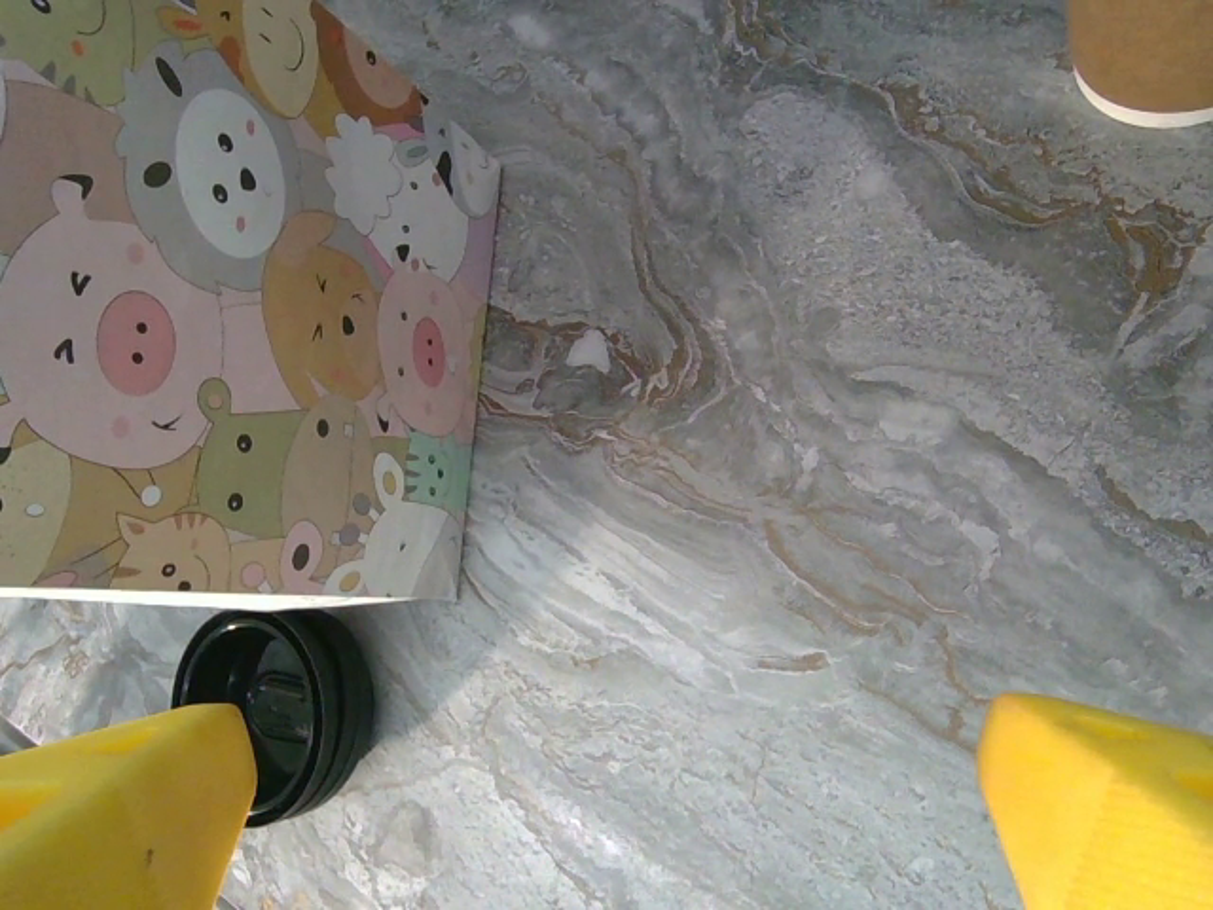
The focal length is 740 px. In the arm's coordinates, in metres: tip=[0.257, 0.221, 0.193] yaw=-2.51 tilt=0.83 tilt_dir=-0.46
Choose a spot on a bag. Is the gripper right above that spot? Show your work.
Bag: pixel (228, 285)
Where the gripper would land: (859, 685)
Gap right in the image ≈ -0.142 m
Gap up in the image ≈ 0.118 m
Image right, in the arm's axes = (cos(yaw), sin(yaw)) = (cos(-2.51), sin(-2.51)) = (-0.807, -0.590)
Image up, in the arm's axes = (-sin(yaw), cos(yaw)) = (0.590, -0.807)
Move = gap right * image right + gap up * image up = -0.142 * (-0.807, -0.590) + 0.118 * (0.590, -0.807) = (0.184, -0.011) m
Goal = tip + move = (0.257, 0.221) + (0.184, -0.011) = (0.441, 0.210) m
Length of the move = sqrt(0.184^2 + (-0.011)^2) = 0.184 m
Lined up (within 0.02 m)? 0.184 >= 0.02, so no
